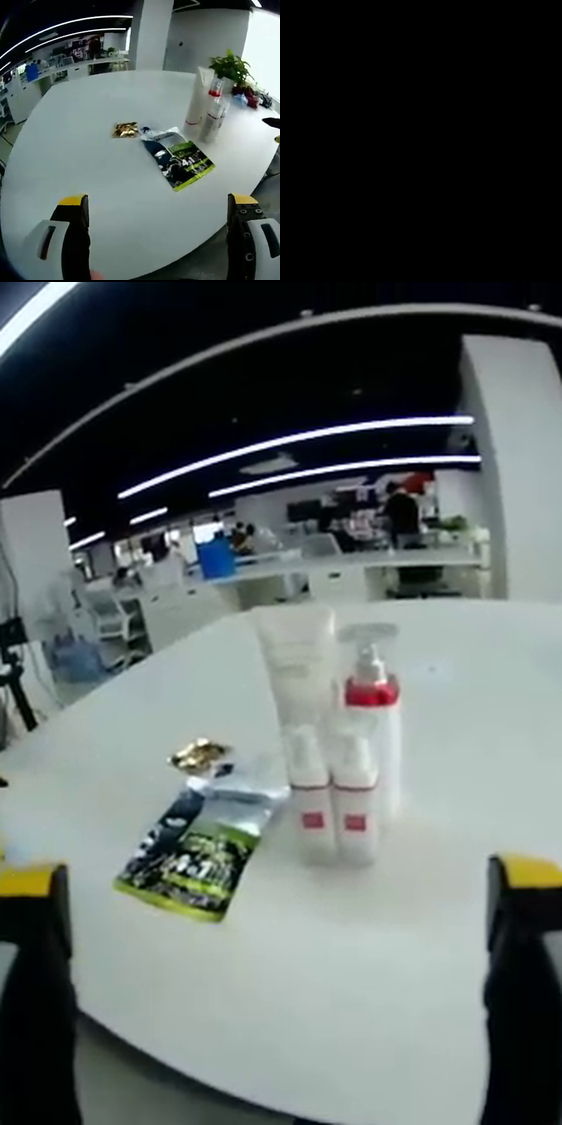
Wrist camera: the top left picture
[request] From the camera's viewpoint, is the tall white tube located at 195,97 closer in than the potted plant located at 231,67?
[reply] Yes.
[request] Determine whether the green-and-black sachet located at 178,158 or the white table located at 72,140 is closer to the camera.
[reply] The green-and-black sachet is closer.
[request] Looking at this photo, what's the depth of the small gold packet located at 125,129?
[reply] 33.9 centimeters or so.
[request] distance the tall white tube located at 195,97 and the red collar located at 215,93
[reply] approx 6.6 centimeters
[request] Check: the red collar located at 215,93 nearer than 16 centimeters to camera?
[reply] No.
